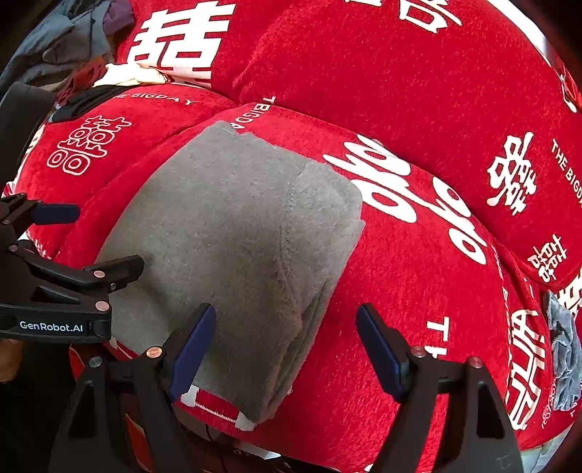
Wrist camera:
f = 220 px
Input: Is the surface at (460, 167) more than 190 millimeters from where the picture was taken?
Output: yes
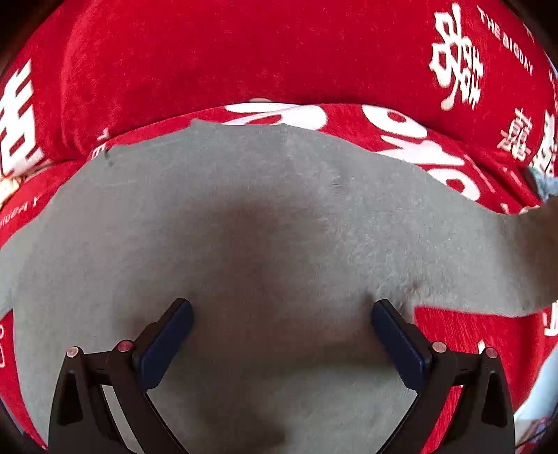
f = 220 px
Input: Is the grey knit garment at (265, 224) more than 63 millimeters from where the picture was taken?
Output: yes
